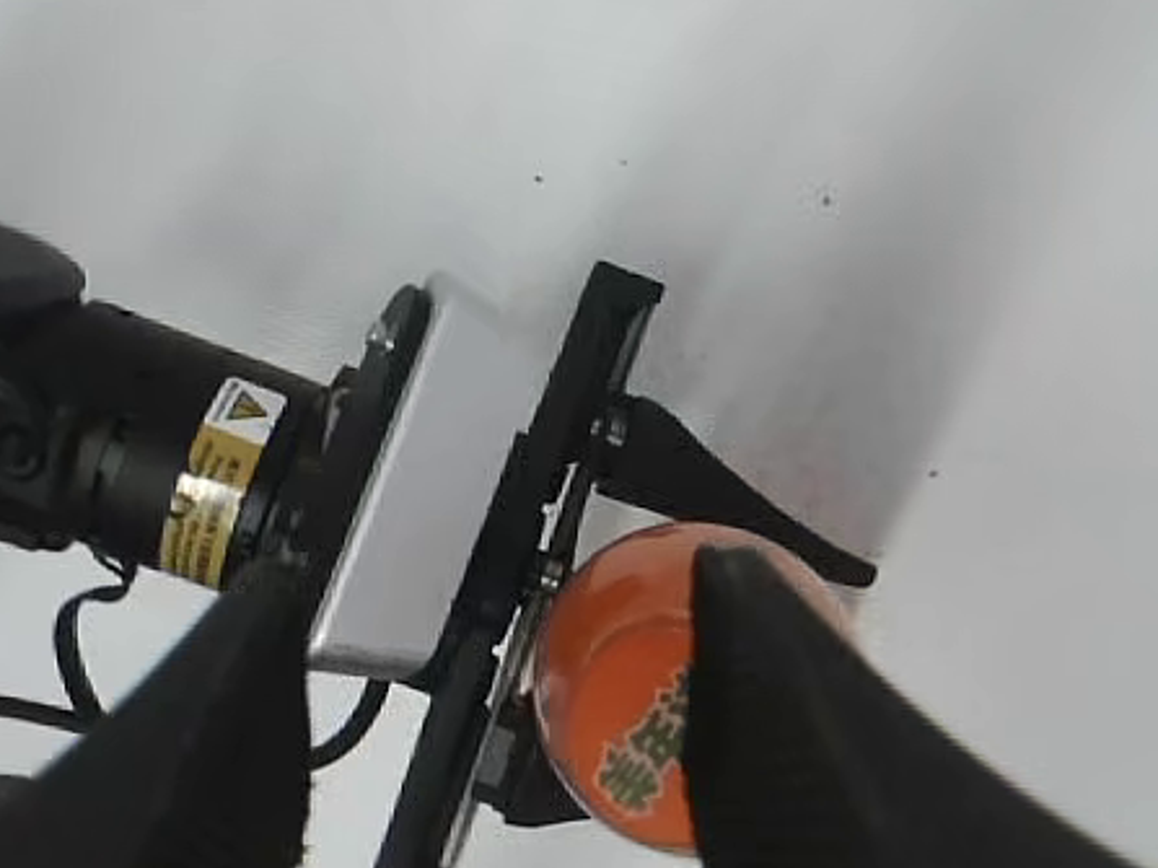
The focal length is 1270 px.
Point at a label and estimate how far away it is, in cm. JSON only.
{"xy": [244, 413], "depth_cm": 28.5}
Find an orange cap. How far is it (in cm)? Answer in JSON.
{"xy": [615, 654], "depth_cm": 18.2}
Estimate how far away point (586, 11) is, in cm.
43.4
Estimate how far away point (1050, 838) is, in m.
0.07
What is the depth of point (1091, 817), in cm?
38.5
